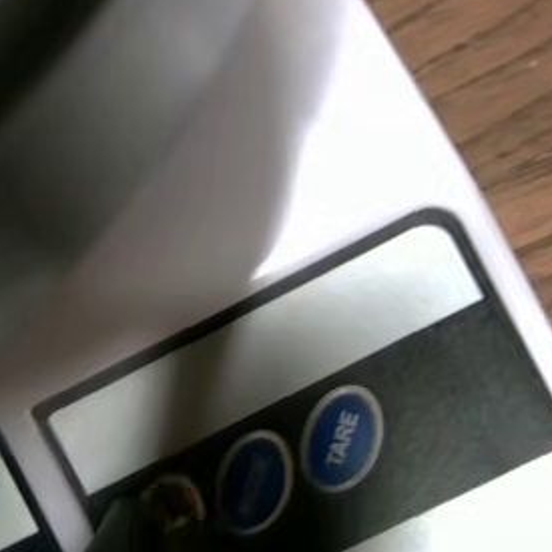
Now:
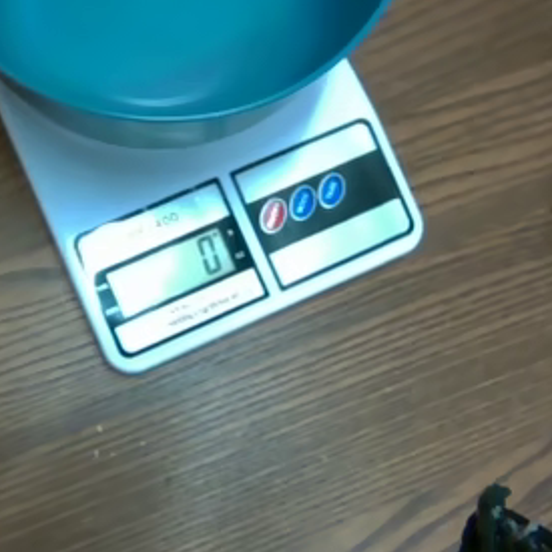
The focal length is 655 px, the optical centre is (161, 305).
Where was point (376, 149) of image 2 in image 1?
[480, 299]
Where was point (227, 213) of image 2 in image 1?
[33, 527]
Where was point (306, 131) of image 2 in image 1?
[258, 262]
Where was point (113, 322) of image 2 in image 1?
out of view
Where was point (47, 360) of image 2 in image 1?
out of view
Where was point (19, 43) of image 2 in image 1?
out of view
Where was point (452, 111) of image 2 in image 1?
out of view
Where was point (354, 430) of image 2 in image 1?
out of view
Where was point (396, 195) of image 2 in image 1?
out of view
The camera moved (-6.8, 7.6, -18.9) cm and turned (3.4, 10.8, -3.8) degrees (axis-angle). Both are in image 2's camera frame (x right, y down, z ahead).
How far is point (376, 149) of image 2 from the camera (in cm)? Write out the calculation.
In image 1: (480, 299)
Lens distortion: small
With the camera's turn undone = (480, 299) rotated by (-3.4, -10.8, 3.8) degrees = (338, 353)
Disparity in y = 353 − 149 = 204 px
Pixels from centre = 353 − 305 = 48 px
Depth = (focal length × move down − pixels from centre × move ahead) ÷ disparity = (655 × 7.6 − 48 × (-18.9)) ÷ 204 = (4978 − (-907.2)) ÷ 204 = 5885.2 ÷ 204 = 28.8 cm
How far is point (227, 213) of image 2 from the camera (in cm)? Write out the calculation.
In image 1: (33, 527)
Lens distortion: small
With the camera's turn undone = (33, 527) rotated by (-3.4, -10.8, 3.8) degrees = (-124, 572)
Disparity in y = 572 − 213 = 359 px
Pixels from centre = 572 − 305 = 267 px
Depth = (focal length × move down − pixels from centre × move ahead) ÷ disparity = (655 × 7.6 − 267 × (-18.9)) ÷ 359 = (4978 − (-5046.3)) ÷ 359 = 10024.3 ÷ 359 = 27.9 cm
